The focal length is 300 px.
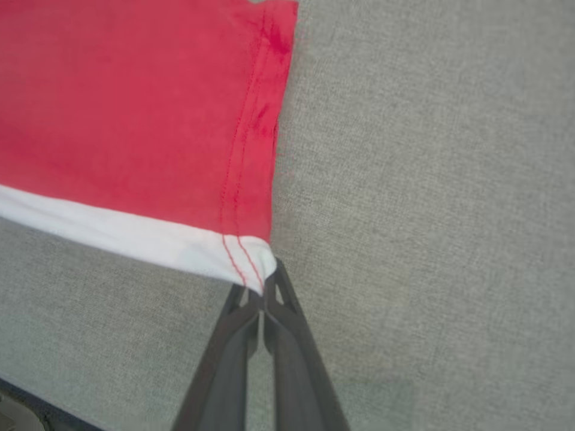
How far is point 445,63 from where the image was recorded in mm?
167

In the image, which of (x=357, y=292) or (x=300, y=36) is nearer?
(x=357, y=292)

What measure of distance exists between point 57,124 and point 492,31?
0.237 metres

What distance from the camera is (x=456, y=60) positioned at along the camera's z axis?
6.61 inches

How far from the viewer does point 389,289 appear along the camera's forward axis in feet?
0.462

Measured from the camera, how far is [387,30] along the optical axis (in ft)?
0.550

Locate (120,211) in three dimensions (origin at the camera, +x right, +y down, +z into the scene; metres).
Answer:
(-0.082, -0.002, 0.137)

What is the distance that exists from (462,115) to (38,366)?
25.1 centimetres

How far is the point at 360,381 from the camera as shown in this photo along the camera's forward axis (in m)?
0.134

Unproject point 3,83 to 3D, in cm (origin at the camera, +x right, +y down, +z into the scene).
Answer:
(-15.0, -7.1, 14.3)

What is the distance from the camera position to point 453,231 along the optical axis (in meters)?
0.148

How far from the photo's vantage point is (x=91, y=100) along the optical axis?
14.6 centimetres

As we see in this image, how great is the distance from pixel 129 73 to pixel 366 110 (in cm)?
12.3

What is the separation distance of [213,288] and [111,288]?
5.2 centimetres

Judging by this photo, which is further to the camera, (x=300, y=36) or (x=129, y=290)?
(x=300, y=36)

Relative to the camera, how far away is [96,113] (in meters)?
0.146

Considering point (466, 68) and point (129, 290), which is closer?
point (129, 290)

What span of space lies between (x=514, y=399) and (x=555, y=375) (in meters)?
0.024

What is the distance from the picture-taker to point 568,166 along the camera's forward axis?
0.161 meters

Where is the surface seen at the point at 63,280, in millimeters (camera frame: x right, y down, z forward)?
(-114, 33, 136)

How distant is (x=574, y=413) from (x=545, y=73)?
0.576ft
